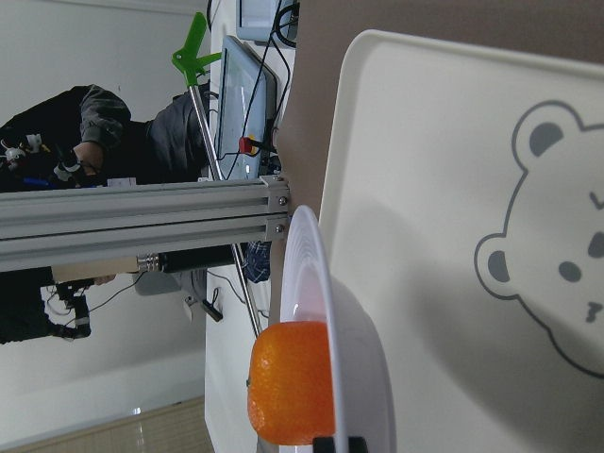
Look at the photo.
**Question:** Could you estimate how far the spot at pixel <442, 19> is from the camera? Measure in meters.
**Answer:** Around 0.255 m.

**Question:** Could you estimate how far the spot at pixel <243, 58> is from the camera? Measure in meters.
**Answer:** Around 0.783 m.

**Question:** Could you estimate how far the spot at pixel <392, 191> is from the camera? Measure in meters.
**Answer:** Around 0.312 m.

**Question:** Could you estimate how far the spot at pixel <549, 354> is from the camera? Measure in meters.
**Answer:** Around 0.212 m.

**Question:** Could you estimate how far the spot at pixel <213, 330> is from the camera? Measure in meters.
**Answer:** Around 1.358 m.

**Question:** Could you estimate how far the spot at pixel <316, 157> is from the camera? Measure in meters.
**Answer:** Around 0.407 m.

